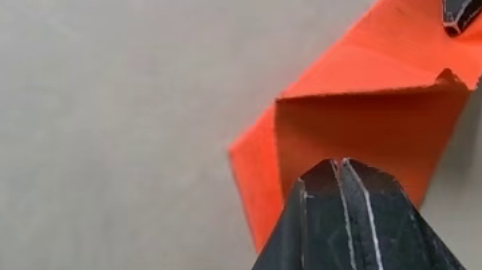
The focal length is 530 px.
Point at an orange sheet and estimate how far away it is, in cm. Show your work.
Location: (380, 102)
Edges: (315, 63), (429, 179)
Span in pixels = √((429 - 315)² + (179 - 63)²) = 163 px
Actual span ≈ 3.9 cm
Distance = focal length × actual span / span in pixels = 530 × 3.9 / 163 = 12.7 cm
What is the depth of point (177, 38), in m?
0.122
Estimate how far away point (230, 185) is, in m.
0.106
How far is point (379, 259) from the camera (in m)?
0.064
